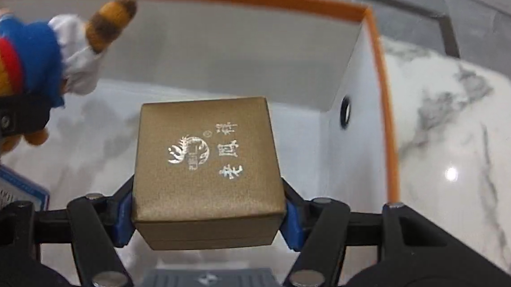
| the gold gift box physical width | 2 in |
